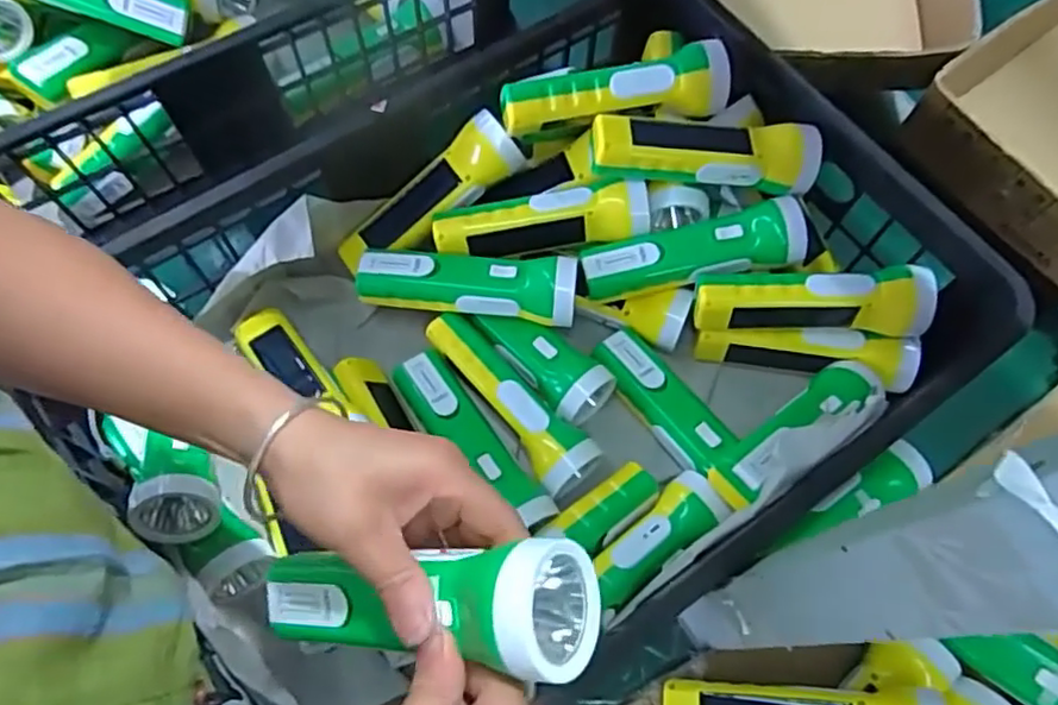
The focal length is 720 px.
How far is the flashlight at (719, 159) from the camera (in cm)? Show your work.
Endpoints: (590, 148), (822, 158)
Actual span ~ 17.6 cm
Span in pixels = sqrt((822 - 590)**2 + (158 - 148)**2) = 232 px
Distance = focal length * actual span / span in pixels = 720 * 17.6 / 232 = 54.6 cm
